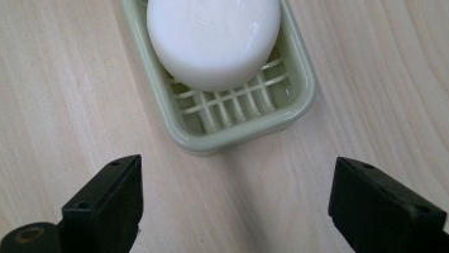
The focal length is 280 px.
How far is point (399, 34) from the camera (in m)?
0.173
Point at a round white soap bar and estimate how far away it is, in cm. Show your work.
Pixel: (213, 34)
Edges: (153, 45), (272, 45)
Apparent span = 272 - 153 = 119 px
Physical span: about 5.6 cm
Depth = focal length * physical span / apparent span = 280 * 5.6 / 119 = 13.2 cm
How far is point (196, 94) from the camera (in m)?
0.162
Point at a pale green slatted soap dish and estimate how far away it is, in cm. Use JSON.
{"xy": [213, 120], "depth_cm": 16.0}
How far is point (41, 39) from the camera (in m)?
0.181
